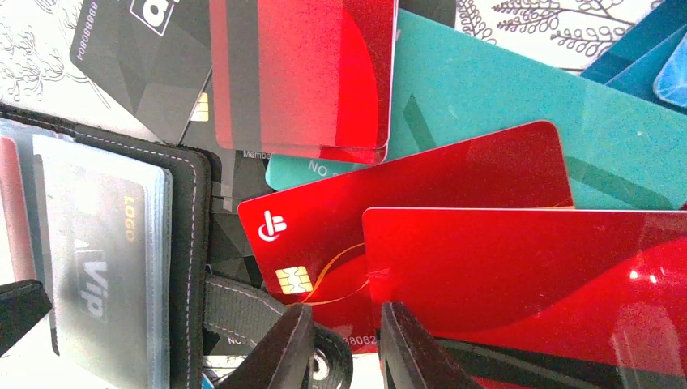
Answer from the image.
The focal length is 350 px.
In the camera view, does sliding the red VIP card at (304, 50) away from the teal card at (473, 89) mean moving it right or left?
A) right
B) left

B)

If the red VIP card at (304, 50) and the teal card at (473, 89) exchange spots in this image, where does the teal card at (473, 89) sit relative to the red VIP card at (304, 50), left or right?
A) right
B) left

B)

